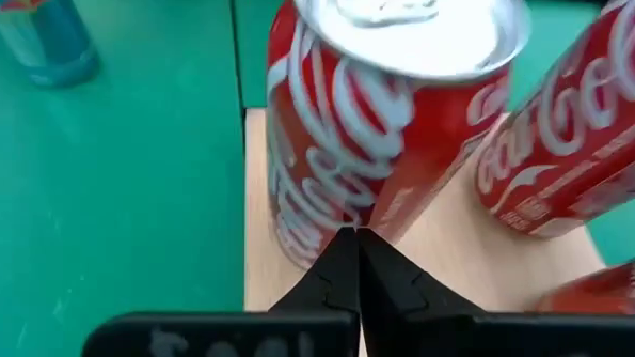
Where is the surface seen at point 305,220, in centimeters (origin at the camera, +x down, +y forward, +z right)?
(1.5, 12.7, -0.4)

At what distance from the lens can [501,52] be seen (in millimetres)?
83

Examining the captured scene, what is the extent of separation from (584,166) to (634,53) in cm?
4.4

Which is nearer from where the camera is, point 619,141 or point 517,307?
point 619,141

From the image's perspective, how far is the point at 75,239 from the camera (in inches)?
8.04

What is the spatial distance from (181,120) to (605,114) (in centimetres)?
24.7

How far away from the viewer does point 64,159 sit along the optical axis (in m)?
0.231

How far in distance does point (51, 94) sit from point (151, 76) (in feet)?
0.228

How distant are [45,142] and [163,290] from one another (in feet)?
0.450

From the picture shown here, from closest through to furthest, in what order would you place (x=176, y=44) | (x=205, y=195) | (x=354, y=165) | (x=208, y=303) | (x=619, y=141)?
(x=354, y=165), (x=619, y=141), (x=208, y=303), (x=205, y=195), (x=176, y=44)

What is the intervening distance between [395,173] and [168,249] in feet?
0.537

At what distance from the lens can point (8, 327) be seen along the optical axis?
177mm

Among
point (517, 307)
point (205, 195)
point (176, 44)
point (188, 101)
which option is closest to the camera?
point (517, 307)

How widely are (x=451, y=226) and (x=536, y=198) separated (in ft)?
0.142

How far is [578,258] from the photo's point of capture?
183 millimetres

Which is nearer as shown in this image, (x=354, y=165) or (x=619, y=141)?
(x=354, y=165)

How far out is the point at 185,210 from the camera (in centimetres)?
22.3

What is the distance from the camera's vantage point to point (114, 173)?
0.230 metres

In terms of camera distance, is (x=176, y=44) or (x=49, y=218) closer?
(x=49, y=218)

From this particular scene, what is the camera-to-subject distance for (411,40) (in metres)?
0.083

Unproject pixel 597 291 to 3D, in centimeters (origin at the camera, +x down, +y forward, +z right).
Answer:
(4.5, 13.4, 11.1)

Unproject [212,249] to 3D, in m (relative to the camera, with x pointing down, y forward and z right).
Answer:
(0.043, 0.211, -0.064)

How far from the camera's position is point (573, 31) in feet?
1.291
